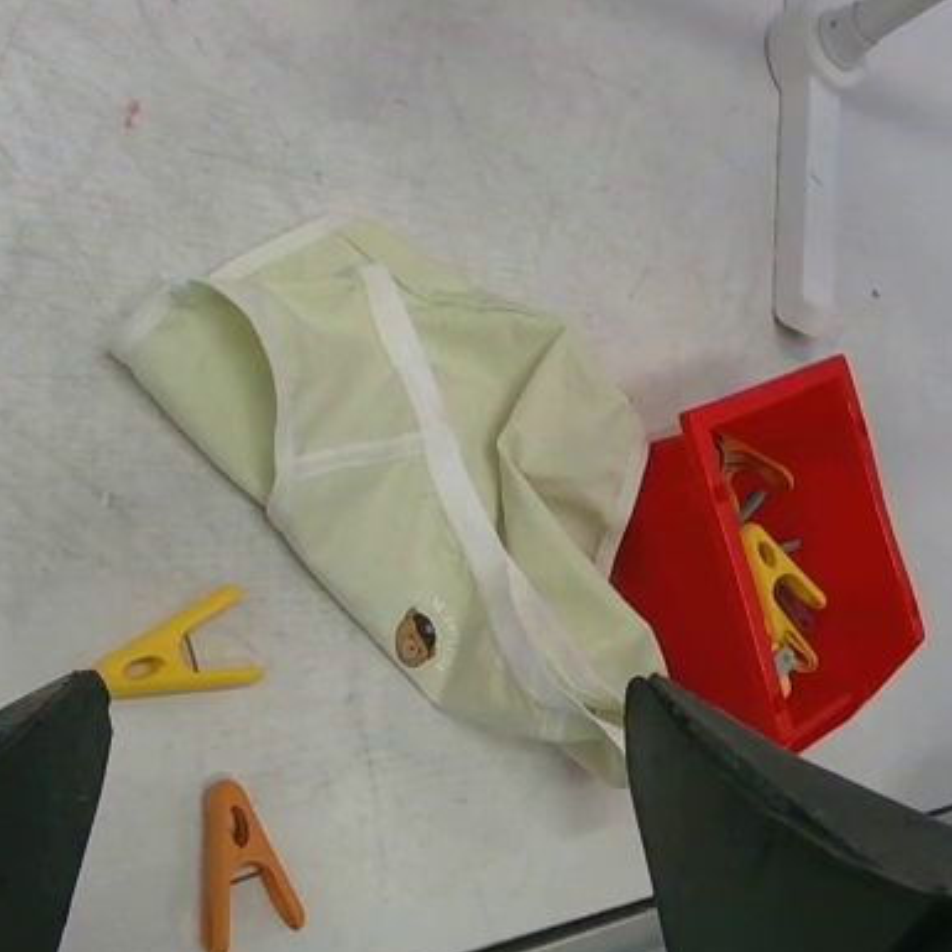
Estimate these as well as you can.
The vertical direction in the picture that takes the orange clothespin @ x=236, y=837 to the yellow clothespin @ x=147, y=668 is up.
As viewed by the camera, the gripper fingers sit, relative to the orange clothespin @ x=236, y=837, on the right.
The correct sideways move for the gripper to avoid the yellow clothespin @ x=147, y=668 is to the right.
